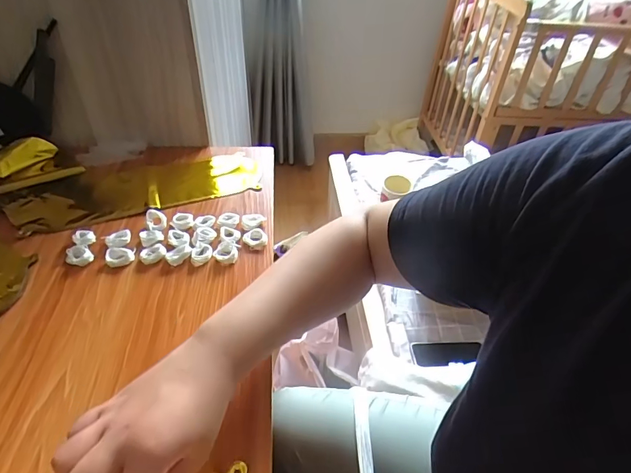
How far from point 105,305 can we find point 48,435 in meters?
0.145

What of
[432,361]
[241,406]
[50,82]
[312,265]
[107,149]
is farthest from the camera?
[432,361]

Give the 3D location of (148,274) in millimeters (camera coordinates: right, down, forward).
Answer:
(-201, 46, 499)

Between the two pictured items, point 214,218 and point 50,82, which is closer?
point 214,218

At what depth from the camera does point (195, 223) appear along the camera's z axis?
0.566 metres

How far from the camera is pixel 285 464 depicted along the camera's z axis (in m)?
0.556

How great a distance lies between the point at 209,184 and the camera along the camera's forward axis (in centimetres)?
67.1

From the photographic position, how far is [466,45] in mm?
1522

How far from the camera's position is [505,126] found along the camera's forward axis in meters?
1.401

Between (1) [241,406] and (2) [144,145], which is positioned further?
(2) [144,145]

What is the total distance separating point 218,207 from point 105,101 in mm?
274

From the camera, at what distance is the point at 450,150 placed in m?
1.734

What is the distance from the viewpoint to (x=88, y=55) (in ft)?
2.097

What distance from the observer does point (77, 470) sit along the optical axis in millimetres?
253

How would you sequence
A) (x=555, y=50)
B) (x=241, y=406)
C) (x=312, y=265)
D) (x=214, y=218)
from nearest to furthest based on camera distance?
(x=241, y=406), (x=312, y=265), (x=214, y=218), (x=555, y=50)

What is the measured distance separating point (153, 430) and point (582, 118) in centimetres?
157.8

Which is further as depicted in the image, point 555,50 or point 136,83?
point 555,50

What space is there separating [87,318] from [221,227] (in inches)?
7.41

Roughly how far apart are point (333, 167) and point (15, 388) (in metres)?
1.084

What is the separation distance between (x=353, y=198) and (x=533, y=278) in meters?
1.139

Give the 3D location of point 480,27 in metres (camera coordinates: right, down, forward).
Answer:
(0.570, -0.721, 1.435)

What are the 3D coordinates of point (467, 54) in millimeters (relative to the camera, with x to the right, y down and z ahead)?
(556, -666, 1520)

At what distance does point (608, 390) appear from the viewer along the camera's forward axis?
0.203 meters
